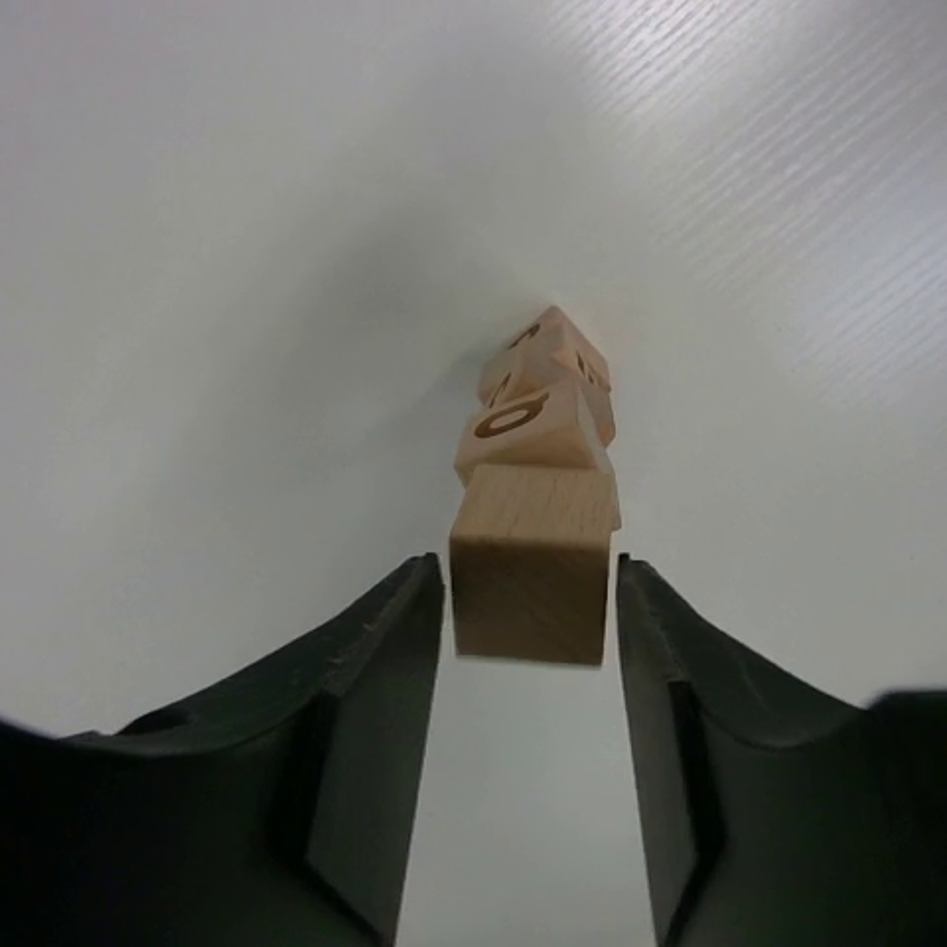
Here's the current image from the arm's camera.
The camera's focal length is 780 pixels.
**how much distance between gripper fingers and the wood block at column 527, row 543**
About 1.2 cm

